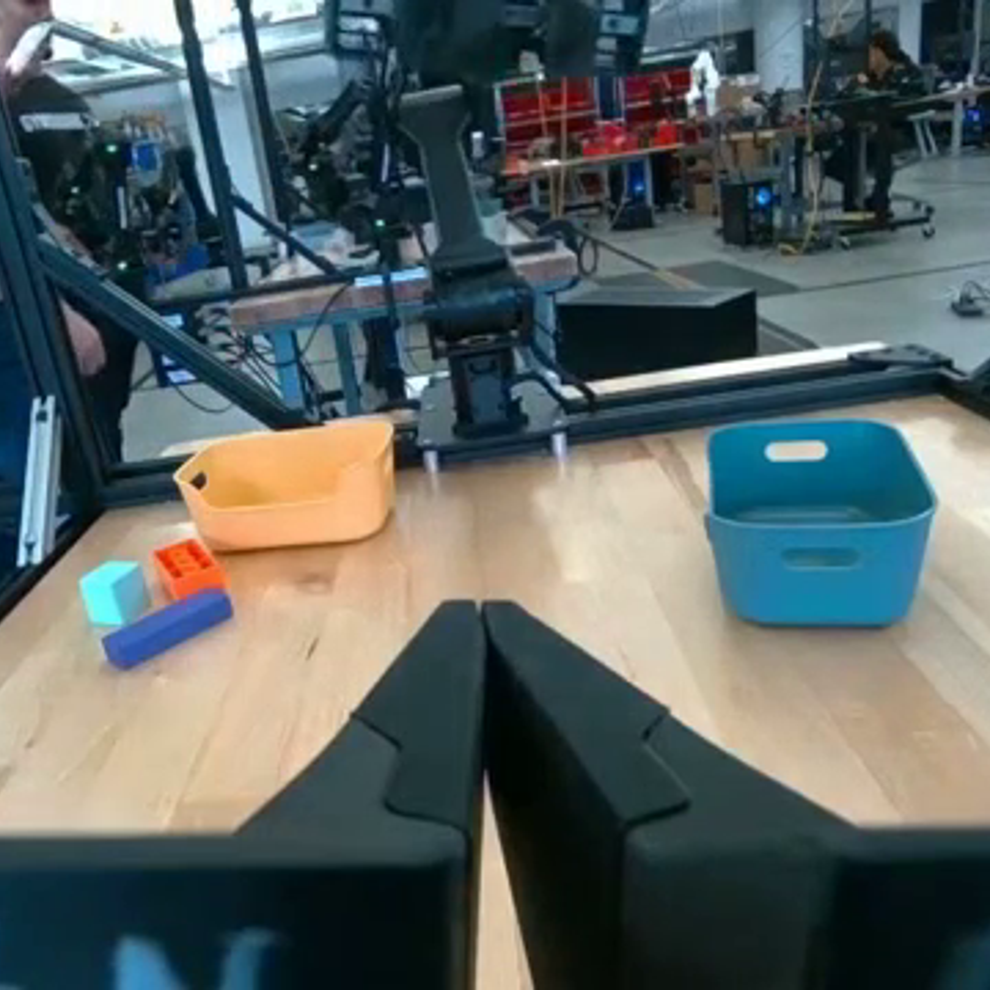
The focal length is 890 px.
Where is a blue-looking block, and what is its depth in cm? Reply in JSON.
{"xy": [202, 609], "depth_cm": 53.5}
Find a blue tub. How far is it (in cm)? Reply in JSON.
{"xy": [787, 499], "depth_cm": 54.6}
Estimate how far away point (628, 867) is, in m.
0.062
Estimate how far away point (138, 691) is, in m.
0.481
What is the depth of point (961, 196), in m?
5.710
